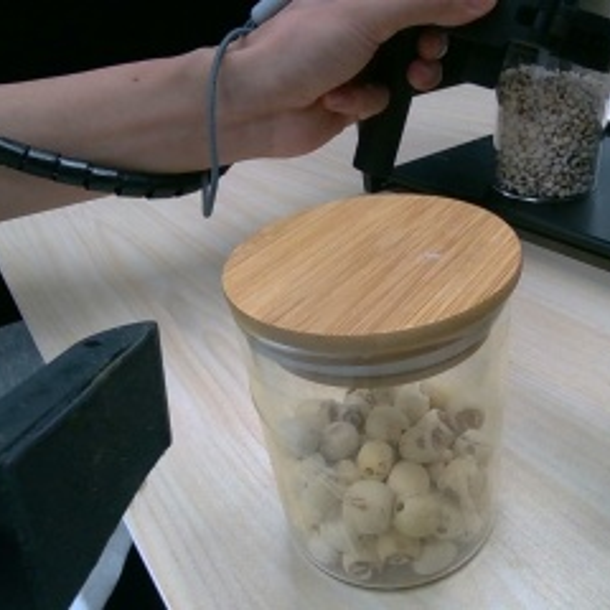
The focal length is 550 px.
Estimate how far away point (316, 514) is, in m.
0.14
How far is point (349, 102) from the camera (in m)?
0.29
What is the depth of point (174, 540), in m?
0.17
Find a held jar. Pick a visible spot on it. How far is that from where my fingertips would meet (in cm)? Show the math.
Where the fingertips would meet: at (411, 337), depth: about 11.2 cm
Held jar: at (552, 118), depth: about 32.5 cm
Ahead = object depth - fingertip depth = 32.5 - 11.2 = 21.3 cm
Right of the fingertips: about 10.0 cm
Down from the fingertips: about -11.7 cm
Total distance = sqrt(ahead^2 + right^2 + down^2) = sqrt(21.3^2 + 10.0^2 + (-11.7)^2) = 26.3 cm
